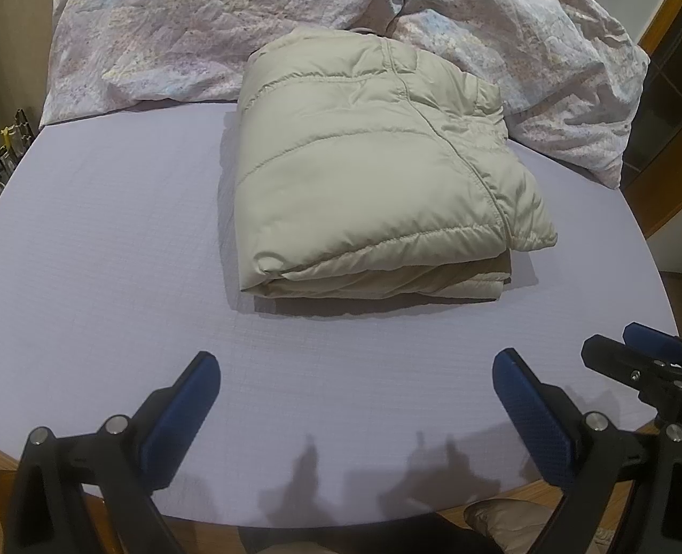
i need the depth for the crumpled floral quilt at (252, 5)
That's 31.4 cm.
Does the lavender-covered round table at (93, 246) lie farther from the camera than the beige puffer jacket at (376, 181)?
yes
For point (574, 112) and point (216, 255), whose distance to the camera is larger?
I think point (574, 112).
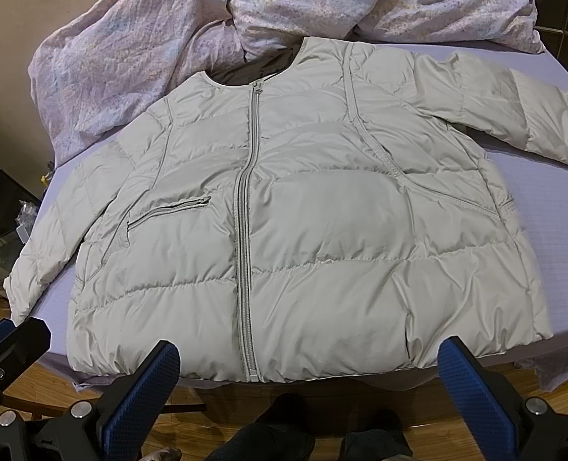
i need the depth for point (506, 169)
That's 35.1 cm.
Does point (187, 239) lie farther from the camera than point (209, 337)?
yes
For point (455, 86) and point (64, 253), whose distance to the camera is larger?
I think point (64, 253).
